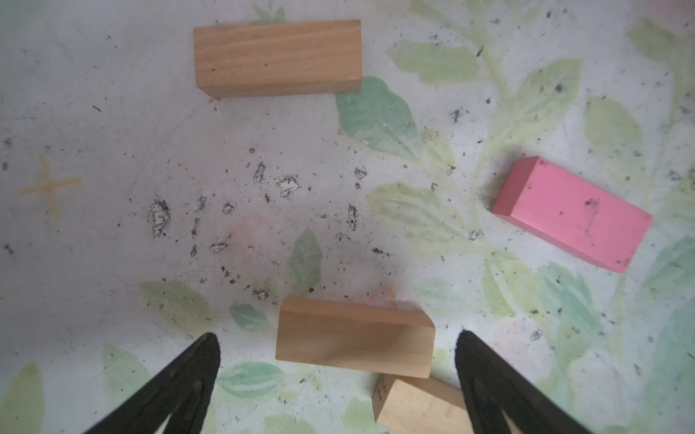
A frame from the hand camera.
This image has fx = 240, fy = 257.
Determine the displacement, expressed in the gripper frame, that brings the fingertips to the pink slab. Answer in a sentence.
Along the gripper's own axes, the pink slab is offset from the fingertips by 3.9 inches right, 1.5 inches up and 1.5 inches forward.
